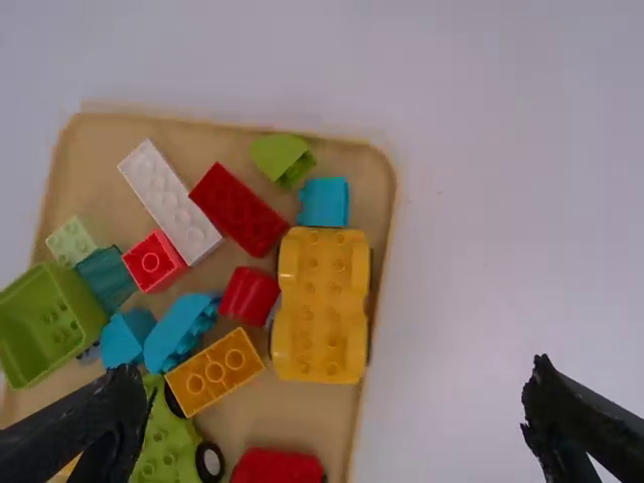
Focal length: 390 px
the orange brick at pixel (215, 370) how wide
3.3 cm
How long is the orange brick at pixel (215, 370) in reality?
6.4 cm
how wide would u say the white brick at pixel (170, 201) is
3.3 cm
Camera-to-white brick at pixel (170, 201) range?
28.9 cm
